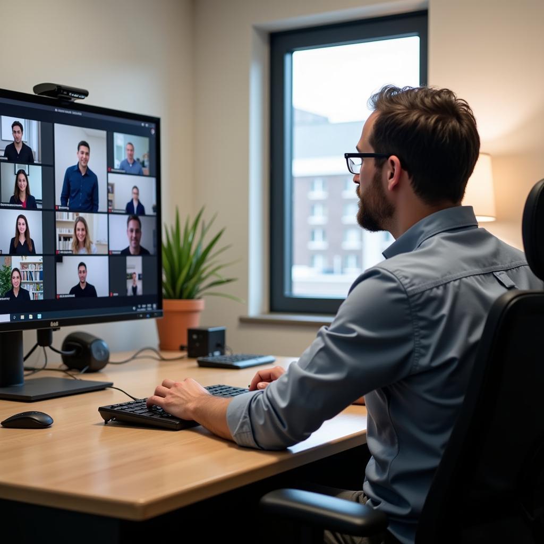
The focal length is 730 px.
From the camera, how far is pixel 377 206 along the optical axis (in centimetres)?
140

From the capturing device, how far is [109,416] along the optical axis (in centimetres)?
149

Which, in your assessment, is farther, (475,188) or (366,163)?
(475,188)

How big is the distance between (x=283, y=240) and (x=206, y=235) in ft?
1.16

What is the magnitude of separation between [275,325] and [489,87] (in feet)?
4.22

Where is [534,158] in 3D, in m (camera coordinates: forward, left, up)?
(2.64, -0.95, 0.42)

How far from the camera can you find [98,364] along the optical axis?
7.00 feet

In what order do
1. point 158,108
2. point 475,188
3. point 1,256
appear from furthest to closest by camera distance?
point 158,108 > point 475,188 > point 1,256

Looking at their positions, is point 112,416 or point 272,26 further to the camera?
point 272,26

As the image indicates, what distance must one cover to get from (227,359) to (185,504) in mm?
1207

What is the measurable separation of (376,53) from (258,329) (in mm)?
1316

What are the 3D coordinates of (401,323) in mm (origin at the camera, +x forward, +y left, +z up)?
(1142, -204, -81)

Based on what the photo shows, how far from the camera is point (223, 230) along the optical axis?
2871mm

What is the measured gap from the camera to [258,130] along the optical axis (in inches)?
128

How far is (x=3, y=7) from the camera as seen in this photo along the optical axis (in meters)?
2.34

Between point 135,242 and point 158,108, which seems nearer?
point 135,242

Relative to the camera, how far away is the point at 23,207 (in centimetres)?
175

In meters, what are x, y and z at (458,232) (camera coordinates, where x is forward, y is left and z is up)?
(1.28, -0.33, 0.07)

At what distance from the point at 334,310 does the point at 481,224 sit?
30.6 inches

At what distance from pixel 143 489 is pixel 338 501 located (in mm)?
282

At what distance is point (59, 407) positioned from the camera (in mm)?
1651

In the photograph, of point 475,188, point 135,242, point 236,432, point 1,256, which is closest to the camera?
point 236,432

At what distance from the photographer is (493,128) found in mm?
2709
